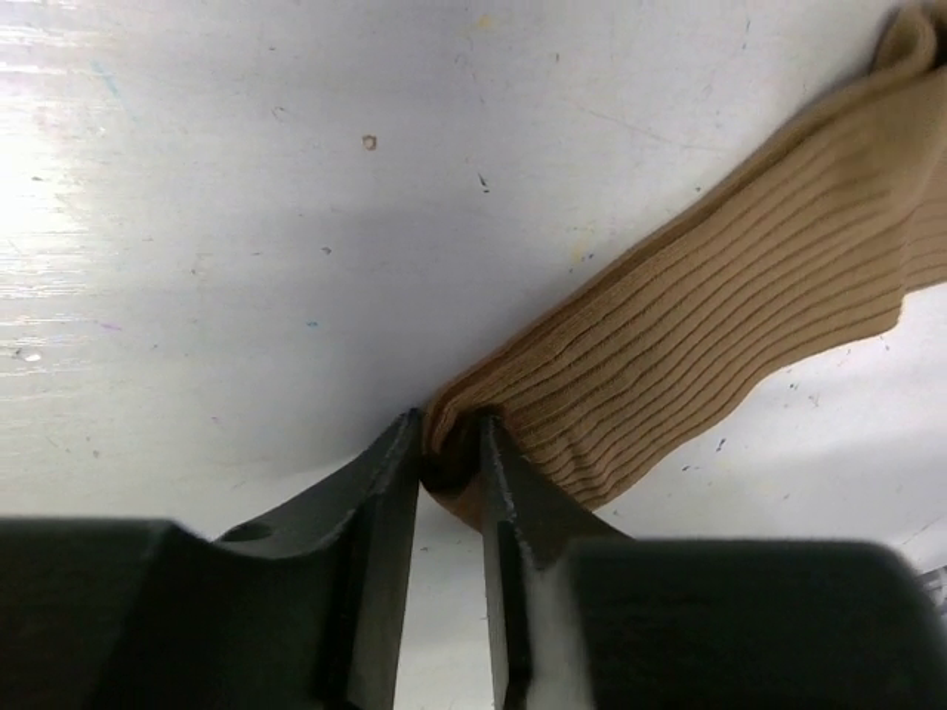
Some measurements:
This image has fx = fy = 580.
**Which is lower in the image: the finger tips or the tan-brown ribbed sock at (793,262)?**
the finger tips

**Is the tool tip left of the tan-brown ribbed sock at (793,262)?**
yep

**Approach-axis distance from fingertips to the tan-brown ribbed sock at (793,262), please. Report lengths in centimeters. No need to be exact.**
4

